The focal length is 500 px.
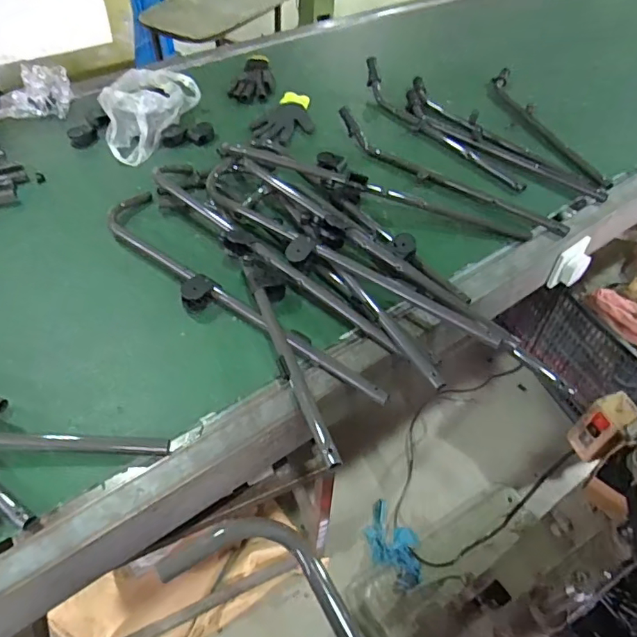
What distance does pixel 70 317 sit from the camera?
2.661 feet

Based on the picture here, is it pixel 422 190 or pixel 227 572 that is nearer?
pixel 422 190

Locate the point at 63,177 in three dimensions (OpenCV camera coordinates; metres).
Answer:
(-0.534, -0.294, 1.048)

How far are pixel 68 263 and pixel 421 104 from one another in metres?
0.893

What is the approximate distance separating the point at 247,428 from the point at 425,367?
25.7 cm

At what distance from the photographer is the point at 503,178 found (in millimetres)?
1073

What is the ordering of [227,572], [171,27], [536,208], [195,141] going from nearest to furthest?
[536,208] → [195,141] → [227,572] → [171,27]

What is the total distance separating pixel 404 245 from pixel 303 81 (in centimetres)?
71.0

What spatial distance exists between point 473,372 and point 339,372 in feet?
4.006

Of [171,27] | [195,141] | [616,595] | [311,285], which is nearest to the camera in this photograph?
[616,595]

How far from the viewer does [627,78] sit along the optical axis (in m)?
1.534

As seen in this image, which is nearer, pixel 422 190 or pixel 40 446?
pixel 40 446

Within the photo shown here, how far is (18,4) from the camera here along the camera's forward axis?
1201 millimetres

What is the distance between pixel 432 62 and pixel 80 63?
0.973 meters

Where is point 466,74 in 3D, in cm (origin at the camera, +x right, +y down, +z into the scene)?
(41.2, -68.1, 140.0)

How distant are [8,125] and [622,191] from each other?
1.364 metres

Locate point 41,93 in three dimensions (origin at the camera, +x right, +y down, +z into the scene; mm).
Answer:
(-663, -539, 1200)

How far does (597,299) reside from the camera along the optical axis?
1464 millimetres

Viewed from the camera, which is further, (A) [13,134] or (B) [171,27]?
(B) [171,27]

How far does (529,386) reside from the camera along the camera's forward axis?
172.7 centimetres

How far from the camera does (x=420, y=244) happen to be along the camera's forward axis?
93.0 centimetres

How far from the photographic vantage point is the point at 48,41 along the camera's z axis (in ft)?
4.233

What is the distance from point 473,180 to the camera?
42.02 inches
